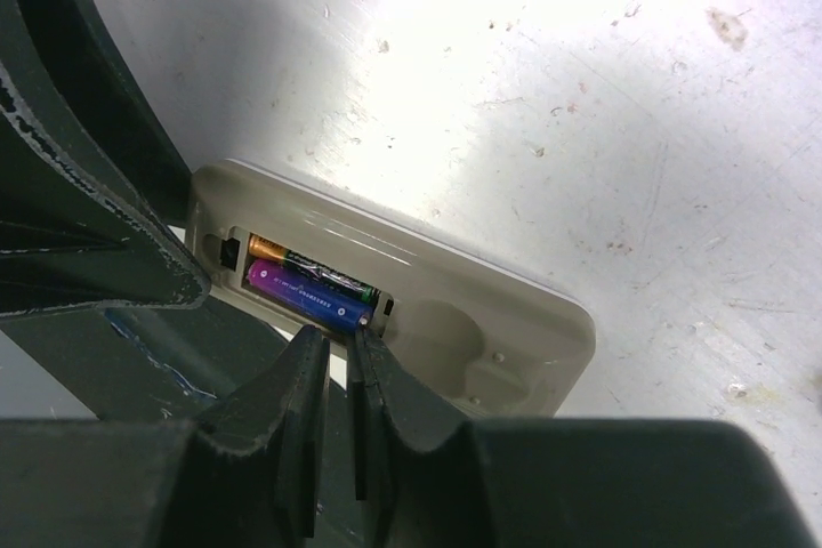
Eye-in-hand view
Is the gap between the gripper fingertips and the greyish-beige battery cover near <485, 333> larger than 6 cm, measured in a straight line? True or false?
False.
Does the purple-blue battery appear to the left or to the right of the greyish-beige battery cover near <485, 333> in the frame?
Left.
